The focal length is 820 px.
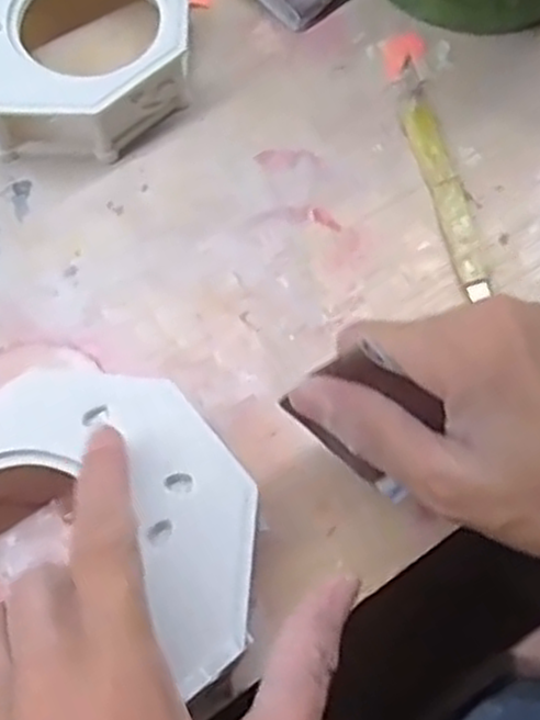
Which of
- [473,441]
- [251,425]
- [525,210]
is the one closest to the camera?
[473,441]

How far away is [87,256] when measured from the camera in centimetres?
34.2

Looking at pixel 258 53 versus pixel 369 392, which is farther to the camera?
pixel 258 53

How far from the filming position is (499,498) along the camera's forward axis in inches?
9.83

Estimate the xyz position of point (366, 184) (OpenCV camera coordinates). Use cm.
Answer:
(4.2, -7.7, 35.8)

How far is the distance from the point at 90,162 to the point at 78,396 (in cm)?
12.4

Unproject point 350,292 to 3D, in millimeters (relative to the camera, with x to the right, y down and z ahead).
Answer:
(33, -28, 340)

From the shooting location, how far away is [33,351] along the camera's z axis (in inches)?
12.83

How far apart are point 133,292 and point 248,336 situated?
0.052 m

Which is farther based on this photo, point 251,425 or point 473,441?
point 251,425

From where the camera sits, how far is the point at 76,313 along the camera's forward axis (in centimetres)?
33.2

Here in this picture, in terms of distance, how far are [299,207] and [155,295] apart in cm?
7.3

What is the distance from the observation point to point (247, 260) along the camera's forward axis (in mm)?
343

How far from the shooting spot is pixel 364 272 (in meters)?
0.343

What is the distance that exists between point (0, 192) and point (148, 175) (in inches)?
2.55

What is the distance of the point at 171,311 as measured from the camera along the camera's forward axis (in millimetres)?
336

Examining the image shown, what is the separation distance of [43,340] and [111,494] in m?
0.106

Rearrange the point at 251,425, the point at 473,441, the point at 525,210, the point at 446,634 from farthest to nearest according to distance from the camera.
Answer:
the point at 446,634 → the point at 525,210 → the point at 251,425 → the point at 473,441

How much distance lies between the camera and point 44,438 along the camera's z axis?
10.95 inches

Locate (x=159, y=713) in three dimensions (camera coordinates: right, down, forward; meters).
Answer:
(-0.028, 0.088, 0.211)

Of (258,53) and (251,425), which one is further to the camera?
(258,53)

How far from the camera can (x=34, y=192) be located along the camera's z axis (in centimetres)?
35.1

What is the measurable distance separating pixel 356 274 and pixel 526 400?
118mm
